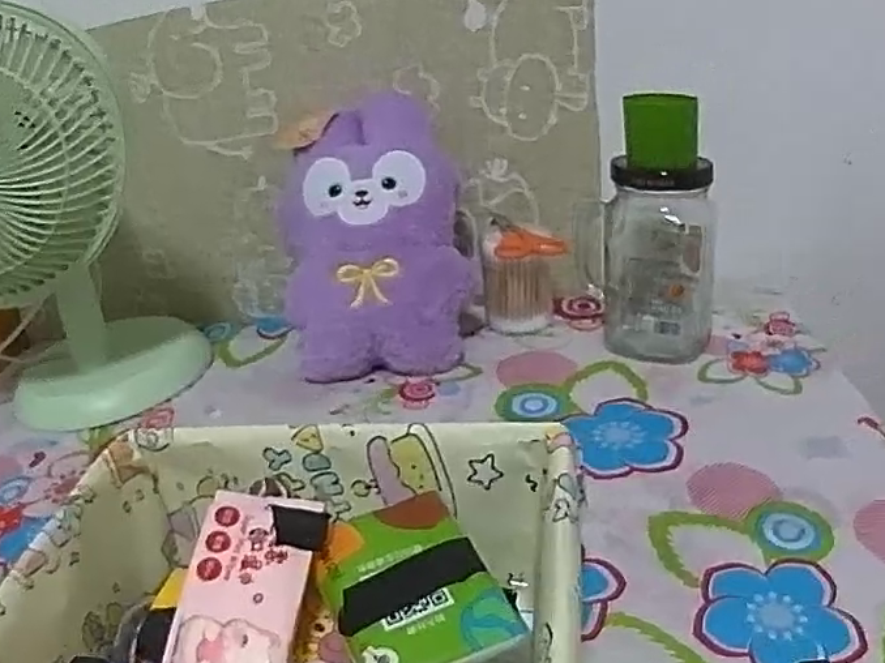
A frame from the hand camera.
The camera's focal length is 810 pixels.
(1) If the picture were flipped upside down, would the purple plush toy be below the green tissue pack near (423, 614)?
Solution: yes
(2) In standard image coordinates, where y grows downward, which of the green tissue pack near (423, 614) or the purple plush toy has the smaller y value?
Solution: the purple plush toy
(3) If two balls were rolled at equal speed straight from the camera, one to the purple plush toy and one to the pink tissue pack near (232, 614), which object would be hit later, the purple plush toy or the pink tissue pack near (232, 614)?
Solution: the purple plush toy
(4) Which side of the image has the pink tissue pack near (232, 614) in it, right or left?
Solution: left
(5) From the camera's angle, does the pink tissue pack near (232, 614) head right if it's pushed at the purple plush toy?
Solution: yes
(6) Would the pink tissue pack near (232, 614) need a longer hook than the purple plush toy to pull it in to the camera?
Solution: no
